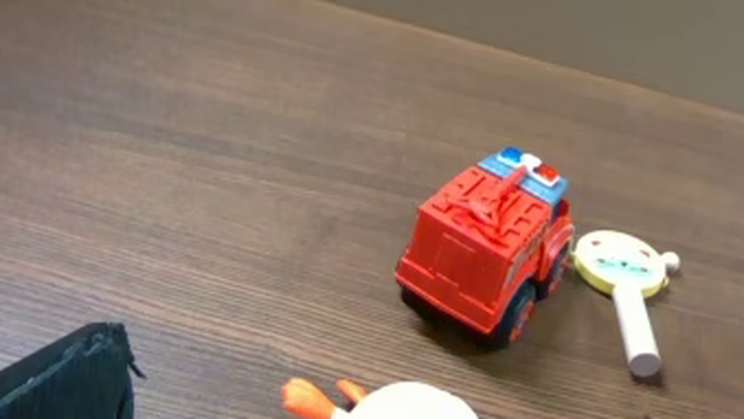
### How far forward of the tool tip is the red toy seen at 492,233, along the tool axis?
0.174 meters

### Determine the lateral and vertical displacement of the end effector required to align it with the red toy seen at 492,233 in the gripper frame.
0.006 meters to the right, 0.106 meters down

